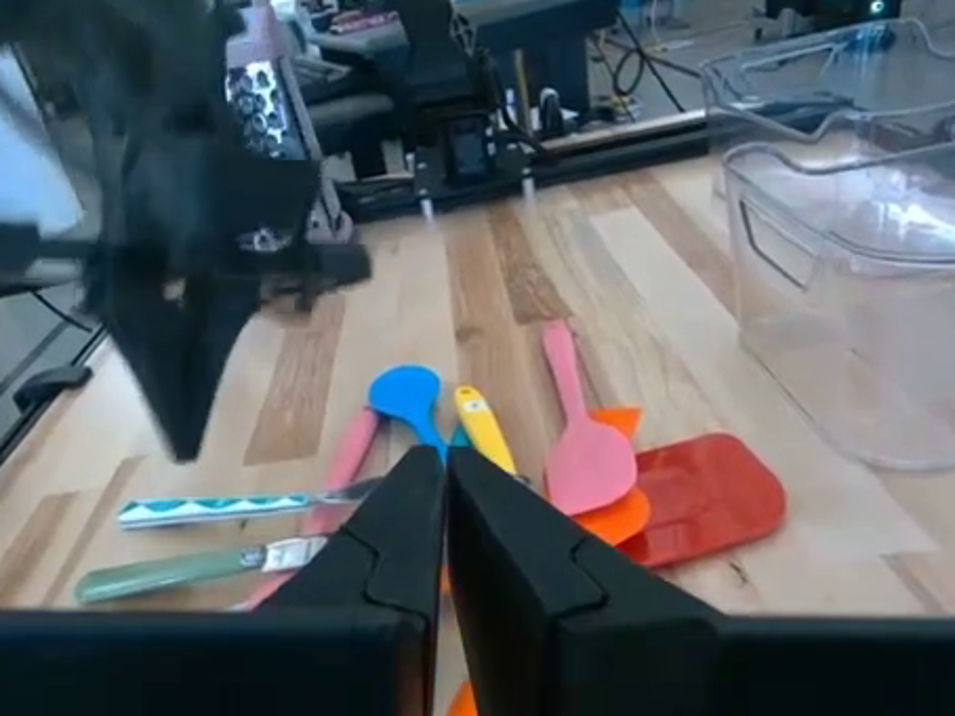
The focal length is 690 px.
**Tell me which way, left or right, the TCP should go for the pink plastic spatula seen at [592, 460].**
Right, that's it.

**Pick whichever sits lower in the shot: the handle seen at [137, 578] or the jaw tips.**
In the shot, the handle seen at [137, 578] appears lower than the jaw tips.

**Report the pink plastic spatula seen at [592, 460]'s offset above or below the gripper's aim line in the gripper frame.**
Move 4 inches down.

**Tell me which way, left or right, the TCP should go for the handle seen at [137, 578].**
Left, that's it.

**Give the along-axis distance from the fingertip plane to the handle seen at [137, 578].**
Around 7 inches to go.

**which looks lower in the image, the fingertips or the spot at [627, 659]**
In the image, the spot at [627, 659] appears lower than the fingertips.

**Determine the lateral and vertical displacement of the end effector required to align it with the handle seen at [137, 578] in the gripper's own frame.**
It's 5 inches left and 6 inches down.

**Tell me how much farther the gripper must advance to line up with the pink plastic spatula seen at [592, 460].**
7 inches more.

